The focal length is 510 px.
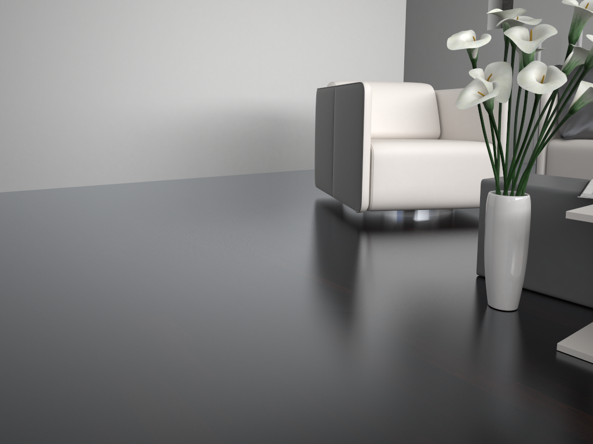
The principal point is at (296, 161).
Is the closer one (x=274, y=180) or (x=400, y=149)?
(x=400, y=149)

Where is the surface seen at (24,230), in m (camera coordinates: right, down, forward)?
(-1.15, 0.30, 2.16)

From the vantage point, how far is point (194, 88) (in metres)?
3.82

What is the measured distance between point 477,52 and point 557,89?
21cm

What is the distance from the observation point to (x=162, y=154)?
3.71 metres

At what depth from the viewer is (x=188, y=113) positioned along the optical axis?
3804mm

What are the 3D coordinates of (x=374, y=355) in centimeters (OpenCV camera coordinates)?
(17, 42, 110)

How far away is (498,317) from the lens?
4.32 ft

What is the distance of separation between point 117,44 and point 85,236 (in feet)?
5.86

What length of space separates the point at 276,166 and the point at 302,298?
292 cm

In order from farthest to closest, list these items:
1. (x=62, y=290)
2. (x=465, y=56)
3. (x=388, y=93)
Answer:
1. (x=465, y=56)
2. (x=388, y=93)
3. (x=62, y=290)

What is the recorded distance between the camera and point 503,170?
1290 mm

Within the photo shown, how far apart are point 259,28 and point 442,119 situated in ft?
5.89

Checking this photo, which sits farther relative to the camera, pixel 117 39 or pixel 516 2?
pixel 516 2

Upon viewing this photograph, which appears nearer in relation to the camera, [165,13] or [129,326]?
[129,326]

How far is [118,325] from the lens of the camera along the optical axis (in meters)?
1.23

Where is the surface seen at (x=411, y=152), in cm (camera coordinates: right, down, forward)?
(54, -4, 238)

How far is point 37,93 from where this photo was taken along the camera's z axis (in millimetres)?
3189

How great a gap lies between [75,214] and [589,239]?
2196 mm

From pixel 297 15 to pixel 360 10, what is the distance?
2.41 feet

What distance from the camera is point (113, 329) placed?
3.98 ft

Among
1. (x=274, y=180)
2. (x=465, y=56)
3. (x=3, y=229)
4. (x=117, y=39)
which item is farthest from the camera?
(x=465, y=56)

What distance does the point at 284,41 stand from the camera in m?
4.26
